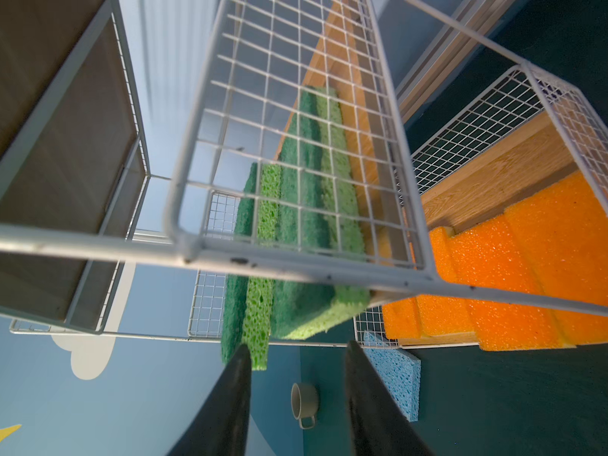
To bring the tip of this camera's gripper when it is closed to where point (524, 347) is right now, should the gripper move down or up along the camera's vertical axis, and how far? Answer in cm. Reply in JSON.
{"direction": "down", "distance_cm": 5.4}

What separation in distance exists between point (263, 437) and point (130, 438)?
0.33 m

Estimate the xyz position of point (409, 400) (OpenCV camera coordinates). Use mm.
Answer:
(144, 222, 374)

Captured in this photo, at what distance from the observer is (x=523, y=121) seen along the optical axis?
0.29m

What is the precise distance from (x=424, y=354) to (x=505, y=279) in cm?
16.6

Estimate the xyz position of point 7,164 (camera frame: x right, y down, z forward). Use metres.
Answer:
(-0.136, -0.027, 0.108)

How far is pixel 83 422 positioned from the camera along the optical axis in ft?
1.95

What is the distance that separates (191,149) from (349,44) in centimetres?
11.7

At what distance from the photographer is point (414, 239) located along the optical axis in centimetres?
8.9

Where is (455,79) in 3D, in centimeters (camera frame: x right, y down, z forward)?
(20.0, -18.4, 34.4)

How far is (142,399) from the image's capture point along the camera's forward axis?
0.65 m

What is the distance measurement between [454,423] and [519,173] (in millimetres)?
280

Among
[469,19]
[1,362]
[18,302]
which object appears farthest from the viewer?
[1,362]

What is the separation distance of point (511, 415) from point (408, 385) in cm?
12.3

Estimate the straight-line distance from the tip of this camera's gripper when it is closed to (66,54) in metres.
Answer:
0.20

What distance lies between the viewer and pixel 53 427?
571 mm

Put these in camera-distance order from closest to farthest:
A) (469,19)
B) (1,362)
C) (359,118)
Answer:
(359,118) < (469,19) < (1,362)

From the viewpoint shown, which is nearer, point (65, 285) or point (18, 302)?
point (18, 302)

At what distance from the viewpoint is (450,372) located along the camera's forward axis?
33.9 centimetres

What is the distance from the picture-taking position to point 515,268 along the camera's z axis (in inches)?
10.07

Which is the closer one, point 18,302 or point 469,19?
point 18,302

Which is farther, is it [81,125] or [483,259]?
[483,259]

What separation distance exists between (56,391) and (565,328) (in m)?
0.93

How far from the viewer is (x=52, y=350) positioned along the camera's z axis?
0.61 meters

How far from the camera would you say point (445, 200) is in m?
0.37

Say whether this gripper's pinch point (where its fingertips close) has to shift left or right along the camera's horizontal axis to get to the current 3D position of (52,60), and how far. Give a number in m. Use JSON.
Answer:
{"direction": "left", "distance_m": 0.134}

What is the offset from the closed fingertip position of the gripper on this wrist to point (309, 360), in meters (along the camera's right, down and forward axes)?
(0.018, 0.286, 0.611)
